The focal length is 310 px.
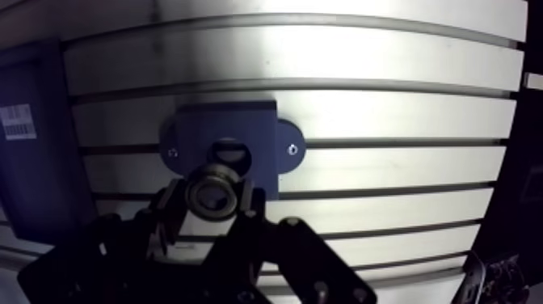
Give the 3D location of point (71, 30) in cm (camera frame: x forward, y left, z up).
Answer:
(20.4, 16.5, 10.9)

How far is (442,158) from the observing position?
25.8 centimetres

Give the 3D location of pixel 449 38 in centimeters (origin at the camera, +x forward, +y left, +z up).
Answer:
(20.9, -15.0, 10.1)

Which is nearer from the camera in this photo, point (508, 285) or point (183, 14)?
point (183, 14)

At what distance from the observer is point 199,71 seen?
0.225m

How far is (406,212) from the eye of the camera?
28.5cm

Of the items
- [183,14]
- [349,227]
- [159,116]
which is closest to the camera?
[183,14]

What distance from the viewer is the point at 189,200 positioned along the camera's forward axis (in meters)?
0.170

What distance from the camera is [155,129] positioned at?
247 millimetres

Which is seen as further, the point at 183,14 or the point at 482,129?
the point at 482,129

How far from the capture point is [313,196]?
279 mm

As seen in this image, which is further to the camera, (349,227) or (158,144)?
(349,227)

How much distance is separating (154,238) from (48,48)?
191 mm

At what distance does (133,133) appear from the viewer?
0.248 meters

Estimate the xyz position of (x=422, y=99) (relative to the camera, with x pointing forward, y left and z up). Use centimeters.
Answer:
(23.4, -12.9, 5.2)

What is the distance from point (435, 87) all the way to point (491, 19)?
0.087 metres

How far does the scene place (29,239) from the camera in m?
0.271

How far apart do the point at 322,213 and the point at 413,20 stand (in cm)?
18.9

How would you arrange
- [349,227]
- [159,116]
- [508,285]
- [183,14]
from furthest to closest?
[508,285] → [349,227] → [159,116] → [183,14]

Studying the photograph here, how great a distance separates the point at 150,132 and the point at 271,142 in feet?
0.343

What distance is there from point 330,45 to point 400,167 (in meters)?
0.126

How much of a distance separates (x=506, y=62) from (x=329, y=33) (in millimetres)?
176

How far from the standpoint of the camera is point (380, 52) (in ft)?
0.715
